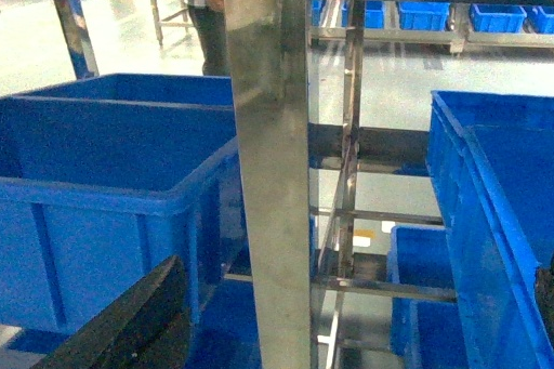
(1) Relative to the hand, does the shelf post @ (266, 163) fall on the left or right? Tell me briefly.
Solution: The side of the gripper that the shelf post @ (266, 163) is on is the left.
(2) Along the approach vector, what's the offset from the TCP to the shelf post @ (266, 163) in metres? Roughly is fine. Tell me briefly.
Solution: The approach-axis offset between the TCP and the shelf post @ (266, 163) is 0.12m.
